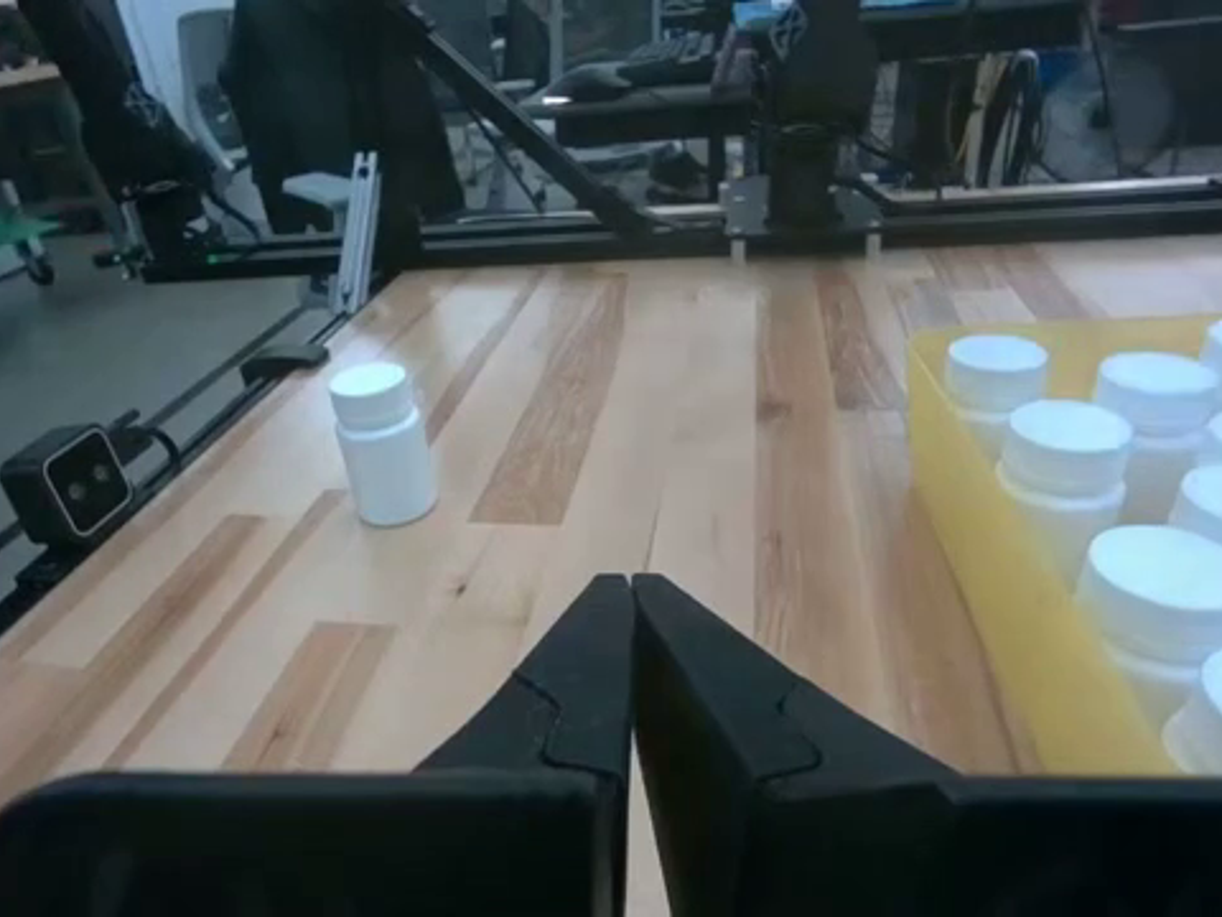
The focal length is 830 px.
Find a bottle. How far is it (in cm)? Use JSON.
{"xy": [375, 406], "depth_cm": 36.9}
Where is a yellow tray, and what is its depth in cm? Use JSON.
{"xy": [1070, 699], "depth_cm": 21.8}
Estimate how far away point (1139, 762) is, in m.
0.179
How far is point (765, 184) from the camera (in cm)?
74.0
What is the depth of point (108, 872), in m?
0.036
